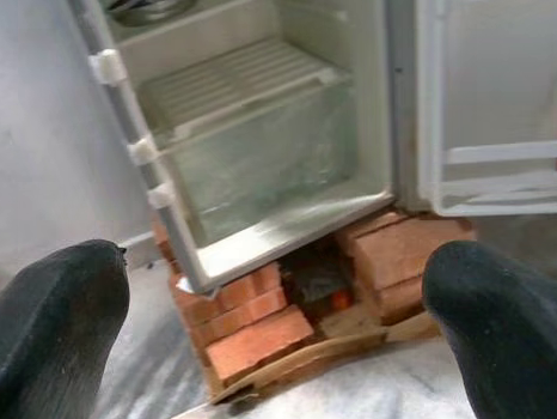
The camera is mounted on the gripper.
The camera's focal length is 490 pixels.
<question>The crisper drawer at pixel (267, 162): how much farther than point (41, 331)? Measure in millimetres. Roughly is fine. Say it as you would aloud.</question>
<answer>Eight hundred sixty millimetres</answer>
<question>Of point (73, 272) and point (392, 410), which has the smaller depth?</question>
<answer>Point (73, 272)</answer>
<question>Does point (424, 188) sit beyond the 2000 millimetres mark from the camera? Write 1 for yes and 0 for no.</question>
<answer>0</answer>
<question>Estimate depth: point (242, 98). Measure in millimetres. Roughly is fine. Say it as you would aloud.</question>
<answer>Eight hundred fifty-six millimetres</answer>
